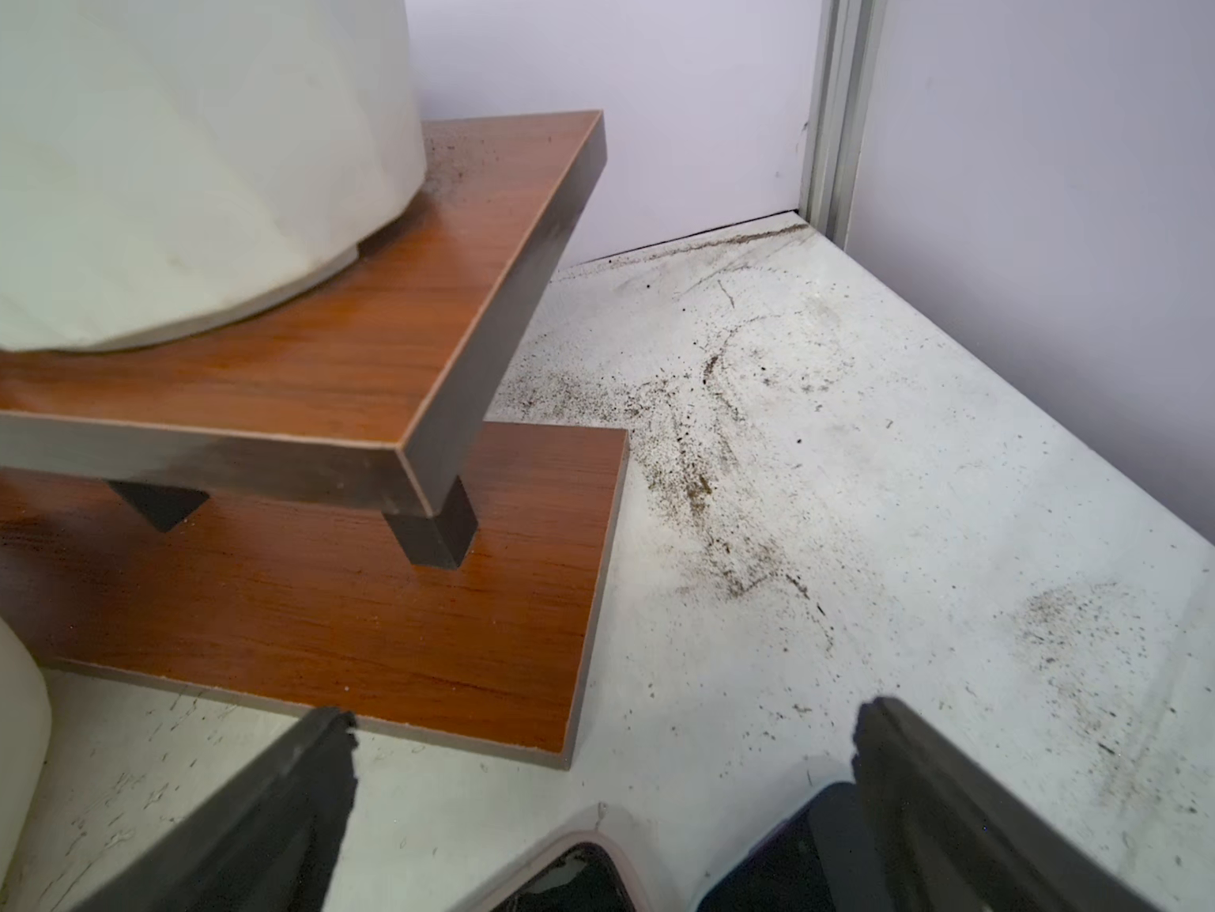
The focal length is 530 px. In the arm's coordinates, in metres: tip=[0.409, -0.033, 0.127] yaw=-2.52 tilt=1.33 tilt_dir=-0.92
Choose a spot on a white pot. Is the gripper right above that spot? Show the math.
White pot: at (96, 126)
Where the gripper would land: (644, 884)
Gap right in the picture ≈ -0.063 m
Gap up in the picture ≈ 0.045 m
Picture right, in the arm's axes = (cos(yaw), sin(yaw)) = (cos(-2.52), sin(-2.52)) = (-0.813, -0.582)
Picture up, in the arm's axes = (-sin(yaw), cos(yaw)) = (0.582, -0.813)
Move = gap right · picture right + gap up · picture up = -0.063 · (-0.813, -0.582) + 0.045 · (0.582, -0.813) = (0.077, 0.000) m
Target = tip + move = (0.409, -0.033) + (0.077, 0.000) = (0.486, -0.033) m
Distance to move = √(0.077² + 0.000²) = 0.077 m
Lined up (within 0.02 m)? 0.077 ≥ 0.02, so no
